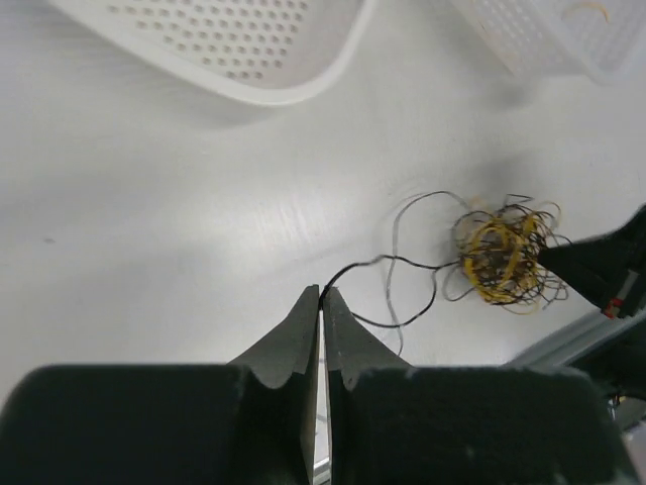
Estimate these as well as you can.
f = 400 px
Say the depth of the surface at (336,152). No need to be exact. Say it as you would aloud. thirty-seven centimetres
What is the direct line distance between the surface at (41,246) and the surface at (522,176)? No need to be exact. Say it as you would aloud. forty-eight centimetres
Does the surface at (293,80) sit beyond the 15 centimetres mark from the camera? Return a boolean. true
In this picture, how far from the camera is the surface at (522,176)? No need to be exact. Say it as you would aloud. forty-four centimetres
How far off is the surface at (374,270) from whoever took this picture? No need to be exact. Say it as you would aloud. thirty-nine centimetres
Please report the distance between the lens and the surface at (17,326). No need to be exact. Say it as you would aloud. thirty centimetres
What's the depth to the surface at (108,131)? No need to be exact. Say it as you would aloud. thirty-one centimetres
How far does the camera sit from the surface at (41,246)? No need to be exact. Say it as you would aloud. thirty centimetres
